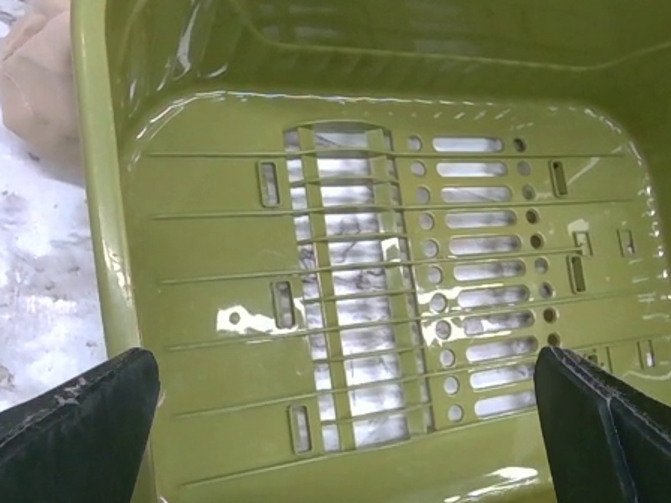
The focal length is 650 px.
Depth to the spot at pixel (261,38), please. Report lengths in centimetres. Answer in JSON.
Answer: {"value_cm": 30.7}
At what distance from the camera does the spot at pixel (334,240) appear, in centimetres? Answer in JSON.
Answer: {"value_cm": 35.6}
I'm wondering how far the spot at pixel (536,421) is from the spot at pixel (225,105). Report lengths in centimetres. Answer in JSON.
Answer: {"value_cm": 25.4}
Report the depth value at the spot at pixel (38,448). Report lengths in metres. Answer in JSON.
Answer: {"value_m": 0.096}
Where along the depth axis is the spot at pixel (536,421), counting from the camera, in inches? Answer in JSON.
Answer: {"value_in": 14.9}
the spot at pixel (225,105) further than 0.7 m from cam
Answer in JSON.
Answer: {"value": false}
